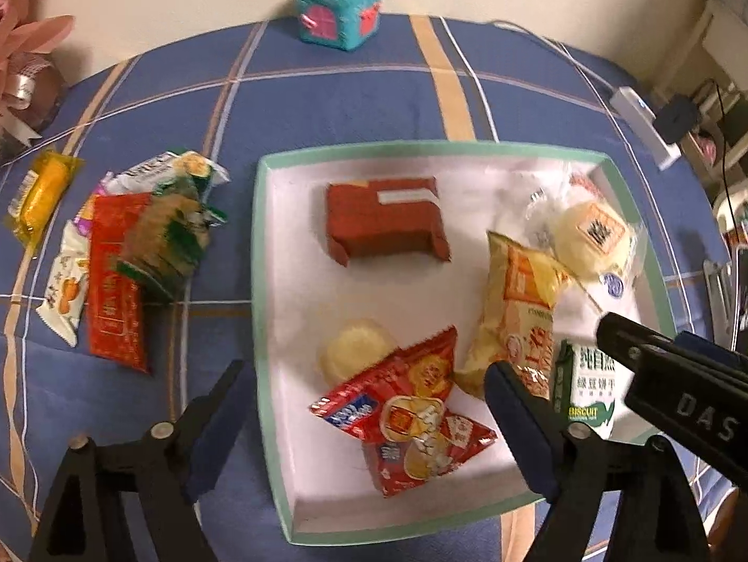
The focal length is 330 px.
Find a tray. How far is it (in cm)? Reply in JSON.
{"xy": [262, 316], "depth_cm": 16.5}
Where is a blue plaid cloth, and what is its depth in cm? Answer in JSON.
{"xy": [348, 99], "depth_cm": 25.2}
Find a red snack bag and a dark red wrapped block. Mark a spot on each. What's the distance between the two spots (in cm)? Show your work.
Red snack bag: pixel (406, 416), depth ≈ 13.1 cm
Dark red wrapped block: pixel (385, 221), depth ≈ 18.4 cm
Gap in the image plane ≈ 9.2 cm
Depth gap = 18.4 - 13.1 = 5.3 cm
Total distance = √(gap in the image plane² + depth gap²) = √(9.2² + 5.3²) = 10.6 cm
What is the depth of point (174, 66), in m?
0.280
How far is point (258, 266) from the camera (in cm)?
17.1
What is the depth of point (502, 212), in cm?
21.9
